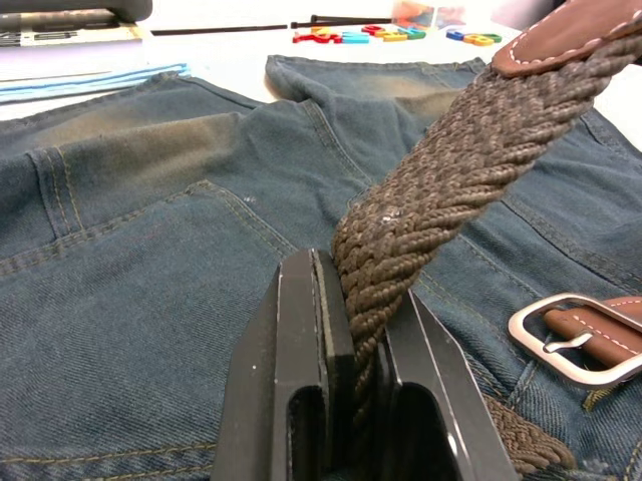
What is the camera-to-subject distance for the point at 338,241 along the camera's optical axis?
77mm

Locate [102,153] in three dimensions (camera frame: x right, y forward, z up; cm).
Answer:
(-13.3, 23.7, 5.1)

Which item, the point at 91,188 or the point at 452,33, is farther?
the point at 452,33

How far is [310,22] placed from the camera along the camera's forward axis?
62.8 cm

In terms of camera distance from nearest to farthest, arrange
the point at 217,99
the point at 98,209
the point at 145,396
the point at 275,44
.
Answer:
the point at 145,396 < the point at 98,209 < the point at 217,99 < the point at 275,44

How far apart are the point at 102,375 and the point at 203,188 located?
4.96 inches

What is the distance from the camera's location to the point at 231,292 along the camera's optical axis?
0.173 metres

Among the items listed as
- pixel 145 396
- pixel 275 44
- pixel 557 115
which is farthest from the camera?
pixel 275 44

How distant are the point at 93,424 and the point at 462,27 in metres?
0.751

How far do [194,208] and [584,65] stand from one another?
0.194 metres

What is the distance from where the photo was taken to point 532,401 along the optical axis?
0.424ft

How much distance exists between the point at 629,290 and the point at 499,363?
0.307 ft

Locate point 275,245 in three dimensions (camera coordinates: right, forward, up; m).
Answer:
(-0.023, 0.201, -0.004)

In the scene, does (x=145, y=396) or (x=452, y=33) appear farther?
(x=452, y=33)

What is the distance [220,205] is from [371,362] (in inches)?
7.03

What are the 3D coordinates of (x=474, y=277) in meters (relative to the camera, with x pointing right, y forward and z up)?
(0.074, 0.188, -0.019)

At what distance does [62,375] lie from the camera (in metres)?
0.136

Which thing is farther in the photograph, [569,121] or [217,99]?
[217,99]

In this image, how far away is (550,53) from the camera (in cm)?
7.0

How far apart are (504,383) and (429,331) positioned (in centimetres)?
9.4

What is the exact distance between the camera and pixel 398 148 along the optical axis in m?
0.294

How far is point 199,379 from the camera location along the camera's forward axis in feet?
0.452

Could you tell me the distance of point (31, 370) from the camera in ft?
0.447
